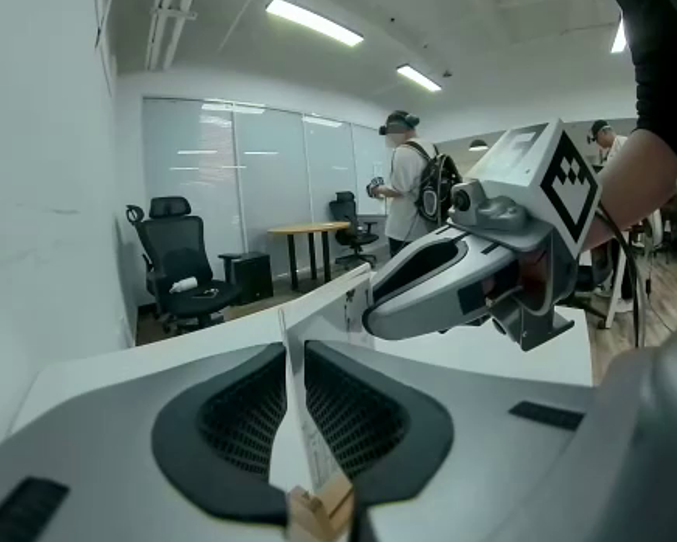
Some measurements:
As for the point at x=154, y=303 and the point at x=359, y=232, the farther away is the point at x=359, y=232.
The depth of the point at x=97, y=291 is 2.3 feet.
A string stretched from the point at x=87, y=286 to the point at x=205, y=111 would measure 7.8 feet.
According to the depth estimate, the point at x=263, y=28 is 6.3 feet from the camera.
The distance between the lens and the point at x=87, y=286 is 2.0 feet.
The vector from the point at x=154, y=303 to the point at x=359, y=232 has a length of 9.5 feet.
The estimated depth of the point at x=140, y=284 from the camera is 6.2 feet.
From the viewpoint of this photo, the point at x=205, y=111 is 6.4 feet away.
